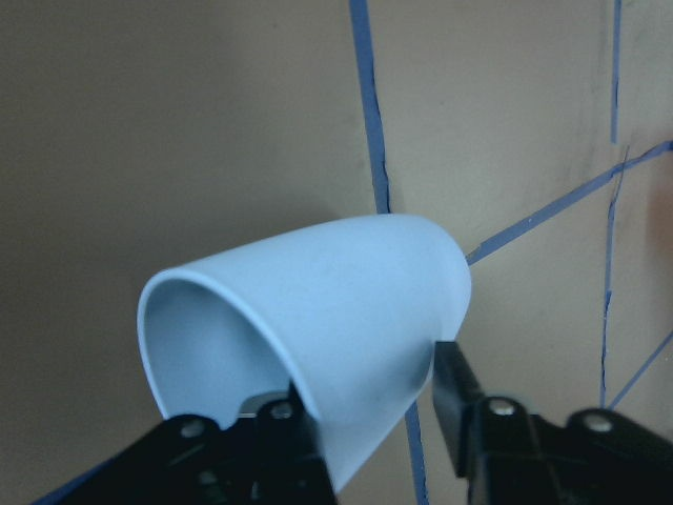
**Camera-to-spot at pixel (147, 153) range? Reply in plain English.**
Close to 6.2 inches.

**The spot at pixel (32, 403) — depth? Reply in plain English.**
About 5.9 inches.

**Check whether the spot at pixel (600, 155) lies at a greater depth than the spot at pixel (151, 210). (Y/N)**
Y

